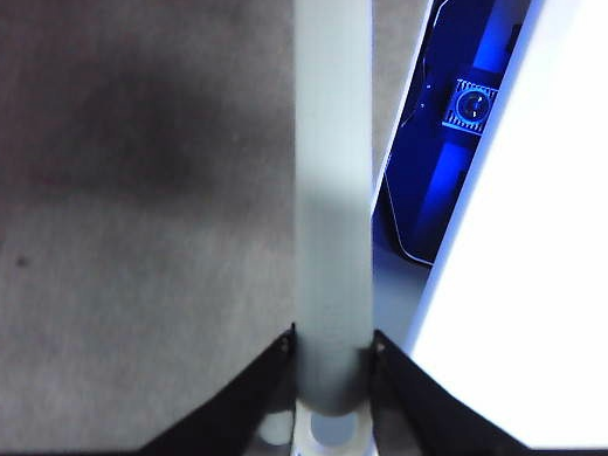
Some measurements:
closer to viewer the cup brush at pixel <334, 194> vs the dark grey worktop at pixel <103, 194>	cup brush
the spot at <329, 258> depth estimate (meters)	0.116
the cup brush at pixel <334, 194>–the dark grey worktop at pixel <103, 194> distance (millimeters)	171
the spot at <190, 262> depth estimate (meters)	0.257
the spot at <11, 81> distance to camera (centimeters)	24.8
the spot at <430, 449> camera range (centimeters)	7.8
